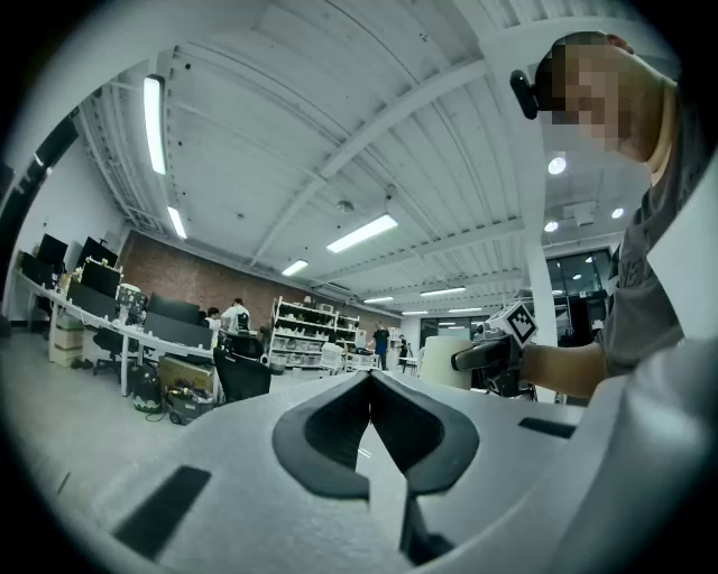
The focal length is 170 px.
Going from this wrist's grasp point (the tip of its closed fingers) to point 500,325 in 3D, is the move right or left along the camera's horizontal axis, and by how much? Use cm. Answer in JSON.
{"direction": "right", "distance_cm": 24.5}

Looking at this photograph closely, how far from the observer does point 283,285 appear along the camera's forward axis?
502.1cm

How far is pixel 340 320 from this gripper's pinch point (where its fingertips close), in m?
5.383

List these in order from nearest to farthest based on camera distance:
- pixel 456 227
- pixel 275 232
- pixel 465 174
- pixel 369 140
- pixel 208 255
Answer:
1. pixel 369 140
2. pixel 465 174
3. pixel 456 227
4. pixel 275 232
5. pixel 208 255

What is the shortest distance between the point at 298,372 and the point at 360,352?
5.770 feet

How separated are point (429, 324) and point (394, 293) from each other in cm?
186.2

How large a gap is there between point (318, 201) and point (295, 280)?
11.328ft

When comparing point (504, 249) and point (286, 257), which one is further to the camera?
point (286, 257)

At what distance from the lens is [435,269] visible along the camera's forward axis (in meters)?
3.769

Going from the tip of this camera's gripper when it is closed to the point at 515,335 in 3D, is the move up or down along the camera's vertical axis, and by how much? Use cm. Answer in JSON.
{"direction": "down", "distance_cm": 3.0}

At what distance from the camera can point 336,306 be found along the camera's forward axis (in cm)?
517.1

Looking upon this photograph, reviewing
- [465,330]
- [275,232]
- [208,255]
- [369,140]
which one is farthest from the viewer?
[465,330]

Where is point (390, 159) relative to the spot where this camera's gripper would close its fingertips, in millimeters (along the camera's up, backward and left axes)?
(1349, -1368, -276)

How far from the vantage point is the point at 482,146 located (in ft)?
3.608

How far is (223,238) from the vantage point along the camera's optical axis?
3311 millimetres

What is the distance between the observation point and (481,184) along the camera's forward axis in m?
1.520

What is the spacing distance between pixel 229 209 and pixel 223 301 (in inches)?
107.37

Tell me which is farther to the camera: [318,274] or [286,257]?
[318,274]

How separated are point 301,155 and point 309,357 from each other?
4.789 metres

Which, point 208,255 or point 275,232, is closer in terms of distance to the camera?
point 275,232

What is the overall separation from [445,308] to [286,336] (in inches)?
184.51

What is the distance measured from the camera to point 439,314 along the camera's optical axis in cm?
532.5

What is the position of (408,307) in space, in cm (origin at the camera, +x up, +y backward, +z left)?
(-65.5, -512.4, -142.2)

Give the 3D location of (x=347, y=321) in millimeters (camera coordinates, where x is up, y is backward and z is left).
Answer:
(-1134, -5457, 516)

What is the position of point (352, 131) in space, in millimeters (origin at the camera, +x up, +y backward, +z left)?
(1412, -1220, 93)

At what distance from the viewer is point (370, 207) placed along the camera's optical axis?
7.321ft

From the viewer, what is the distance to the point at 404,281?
15.579 ft
